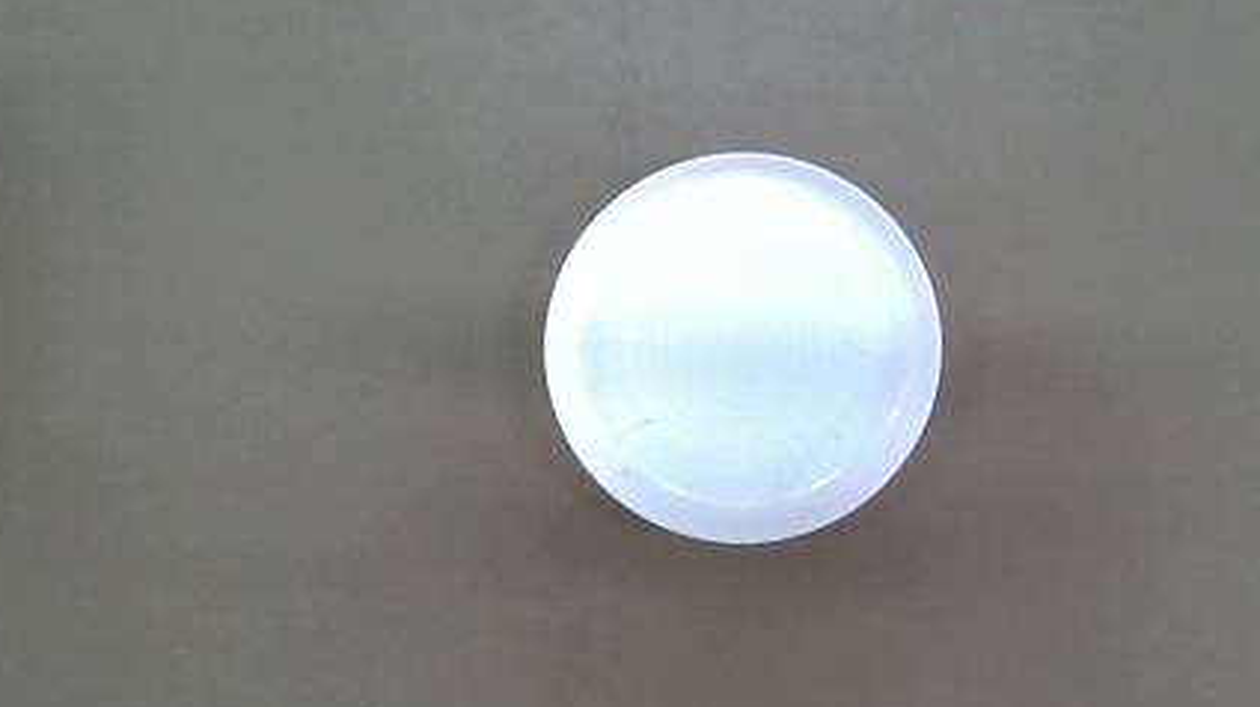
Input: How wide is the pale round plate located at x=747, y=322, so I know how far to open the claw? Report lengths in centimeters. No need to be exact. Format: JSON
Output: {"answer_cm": 18}
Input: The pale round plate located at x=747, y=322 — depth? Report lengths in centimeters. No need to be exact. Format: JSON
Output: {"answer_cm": 55}
